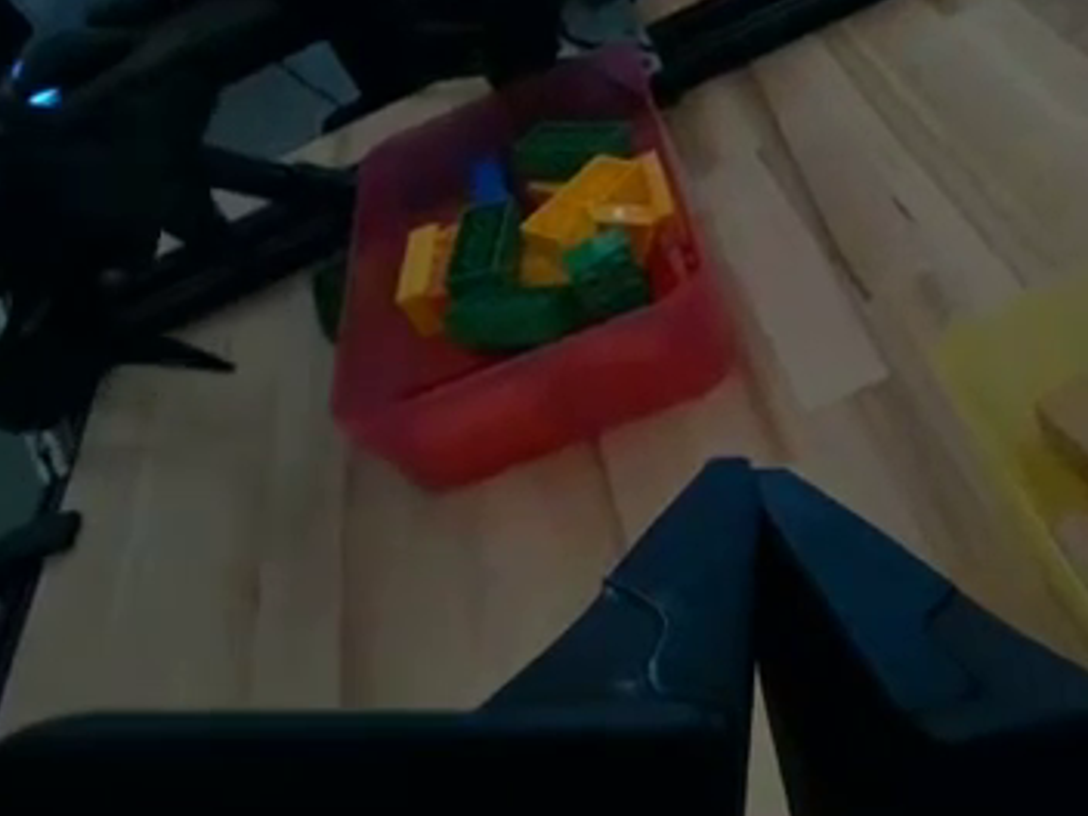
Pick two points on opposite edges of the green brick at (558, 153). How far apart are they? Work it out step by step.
True size ≈ 7.0 cm
Endpoints: (514, 153), (632, 153)
Size in pixels = 632 - 514 = 118 px
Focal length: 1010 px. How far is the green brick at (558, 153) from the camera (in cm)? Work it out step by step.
Depth = focal length × true size / size in pixels = 1010 × 7.0 / 118 = 59.9 cm
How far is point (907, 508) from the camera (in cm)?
39.4
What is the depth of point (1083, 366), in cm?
37.8
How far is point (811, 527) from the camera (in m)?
0.09
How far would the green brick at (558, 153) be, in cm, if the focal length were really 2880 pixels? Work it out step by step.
Depth = focal length × true size / size in pixels = 2880 × 7.0 / 118 = 170.8 cm
